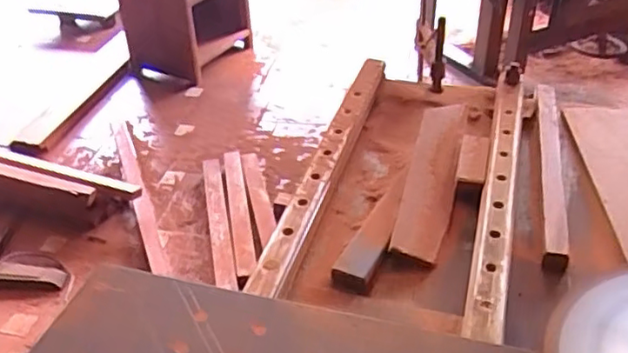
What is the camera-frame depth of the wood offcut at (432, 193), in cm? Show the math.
Opposite edges: (453, 104), (414, 258)
True span across the view ~ 19.5 cm
Span in the image = sqrt((453 - 414)**2 + (258 - 104)**2) = 159 px
Focal length ~ 640 px
Depth = focal length * true span / span in the image = 640 * 19.5 / 159 = 78.5 cm
